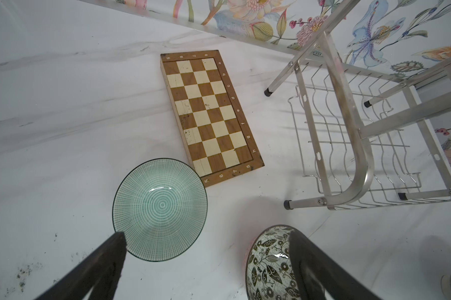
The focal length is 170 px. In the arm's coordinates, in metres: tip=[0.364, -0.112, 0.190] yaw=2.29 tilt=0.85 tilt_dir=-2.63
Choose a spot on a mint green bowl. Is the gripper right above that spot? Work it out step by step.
Mint green bowl: pixel (159, 212)
Spot straight below the gripper: (180, 225)
Offset right in the image ≈ -0.030 m
Offset up in the image ≈ 0.017 m
Image right, in the arm's axes = (cos(yaw), sin(yaw)) = (cos(2.29), sin(2.29)) = (-0.659, 0.752)
Image up, in the arm's axes = (-sin(yaw), cos(yaw)) = (-0.752, -0.659)
Move = offset right · image right + offset up · image up = -0.030 · (-0.659, 0.752) + 0.017 · (-0.752, -0.659) = (0.007, -0.034) m
New position = tip + move = (0.364, -0.112) + (0.007, -0.034) = (0.371, -0.146) m
Distance to move = √(0.007² + (-0.034)²) = 0.035 m
Lined up (within 0.02 m)? 0.035 ≥ 0.02, so no
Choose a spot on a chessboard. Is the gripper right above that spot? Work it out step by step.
Chessboard: pixel (217, 138)
Spot straight below the gripper: (180, 225)
Offset right in the image ≈ 0.056 m
Offset up in the image ≈ 0.128 m
Image right, in the arm's axes = (cos(yaw), sin(yaw)) = (cos(2.29), sin(2.29)) = (-0.659, 0.752)
Image up, in the arm's axes = (-sin(yaw), cos(yaw)) = (-0.752, -0.659)
Move = offset right · image right + offset up · image up = 0.056 · (-0.659, 0.752) + 0.128 · (-0.752, -0.659) = (-0.133, -0.042) m
New position = tip + move = (0.364, -0.112) + (-0.133, -0.042) = (0.231, -0.154) m
Distance to move = √((-0.133)² + (-0.042)²) = 0.139 m
Lined up (within 0.02 m)? 0.139 ≥ 0.02, so no
